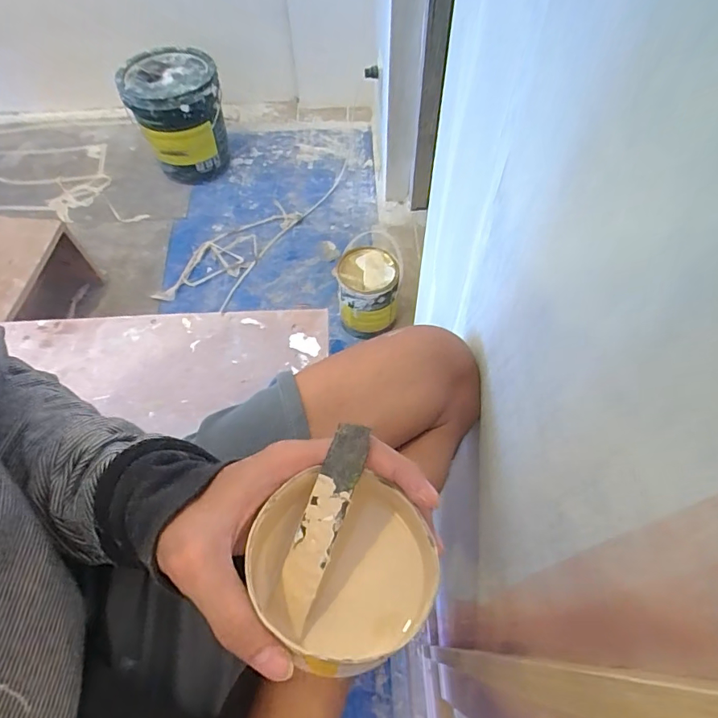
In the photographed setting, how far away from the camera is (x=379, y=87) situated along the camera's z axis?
1.56 metres

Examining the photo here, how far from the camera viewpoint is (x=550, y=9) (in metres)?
0.29

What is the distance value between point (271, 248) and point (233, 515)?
130.7 cm

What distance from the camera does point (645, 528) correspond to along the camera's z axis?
203mm

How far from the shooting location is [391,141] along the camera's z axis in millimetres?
1470

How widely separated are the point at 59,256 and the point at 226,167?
593mm

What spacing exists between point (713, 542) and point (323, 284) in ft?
4.24

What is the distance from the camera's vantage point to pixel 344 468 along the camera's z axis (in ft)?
0.74

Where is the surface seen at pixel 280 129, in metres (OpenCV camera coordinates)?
(-0.291, -0.853, 1.722)

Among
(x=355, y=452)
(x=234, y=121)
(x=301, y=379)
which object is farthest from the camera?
(x=234, y=121)

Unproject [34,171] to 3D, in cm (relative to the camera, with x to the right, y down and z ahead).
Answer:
(-112.4, -64.8, 160.6)

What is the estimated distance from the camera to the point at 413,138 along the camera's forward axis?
4.758 ft

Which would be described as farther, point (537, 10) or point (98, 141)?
point (98, 141)

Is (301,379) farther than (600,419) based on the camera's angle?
Yes

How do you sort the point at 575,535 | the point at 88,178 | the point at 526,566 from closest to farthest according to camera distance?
the point at 575,535 < the point at 526,566 < the point at 88,178

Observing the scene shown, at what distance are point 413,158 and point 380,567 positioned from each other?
4.807 ft

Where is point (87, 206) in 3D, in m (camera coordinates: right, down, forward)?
(-0.894, -0.502, 1.527)

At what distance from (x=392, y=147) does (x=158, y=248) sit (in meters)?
0.81

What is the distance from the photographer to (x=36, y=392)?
309 millimetres

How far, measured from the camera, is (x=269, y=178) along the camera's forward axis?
1630mm

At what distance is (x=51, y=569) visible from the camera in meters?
0.26

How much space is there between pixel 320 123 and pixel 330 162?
19.8cm

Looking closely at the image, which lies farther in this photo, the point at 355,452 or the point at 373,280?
the point at 373,280
